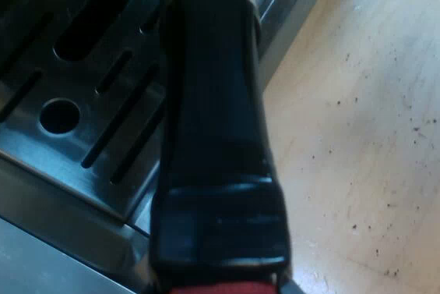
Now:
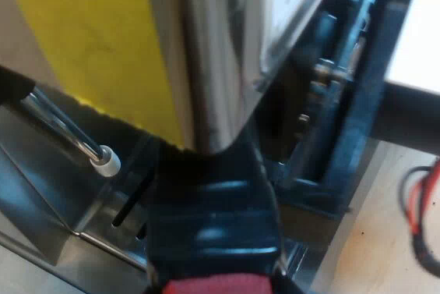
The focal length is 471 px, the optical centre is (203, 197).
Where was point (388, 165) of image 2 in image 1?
[297, 61]
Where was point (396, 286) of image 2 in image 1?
[290, 186]
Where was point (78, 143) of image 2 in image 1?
out of view
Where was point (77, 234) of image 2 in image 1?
out of view
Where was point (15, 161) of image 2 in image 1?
out of view
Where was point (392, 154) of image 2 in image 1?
[303, 49]
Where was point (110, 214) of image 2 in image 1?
out of view
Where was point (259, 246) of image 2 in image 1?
moved
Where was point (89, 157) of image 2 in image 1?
out of view
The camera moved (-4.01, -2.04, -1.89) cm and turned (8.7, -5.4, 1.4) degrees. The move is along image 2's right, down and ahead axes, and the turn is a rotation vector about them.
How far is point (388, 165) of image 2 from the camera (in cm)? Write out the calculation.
Same point in image 1: (297, 61)
Lens distortion: small
Without the rotation = (297, 61) rotated by (-8.7, 5.4, -1.4) degrees = (338, 131)
Shift in x = 338 - 388 = -50 px
Pixels from centre = 338 - 203 = 135 px
Depth = (focal length · move right - pixels from centre · move ahead) / shift = (471 · (-4.01) - 135 · (-1.89)) / (-50) = (-1888.71 - (-255.15)) / (-50) = -1633.56 / (-50) = 32.7 cm
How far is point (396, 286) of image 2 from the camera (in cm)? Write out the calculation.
Same point in image 1: (290, 186)
Lens distortion: small
Without the rotation = (290, 186) rotated by (-8.7, 5.4, -1.4) degrees = (338, 256)
Shift in x = 338 - 396 = -58 px
Pixels from centre = 338 - 203 = 135 px
Depth = (focal length · move right - pixels from centre · move ahead) / shift = (471 · (-4.01) - 135 · (-1.89)) / (-58) = (-1888.71 - (-255.15)) / (-58) = -1633.56 / (-58) = 28.2 cm
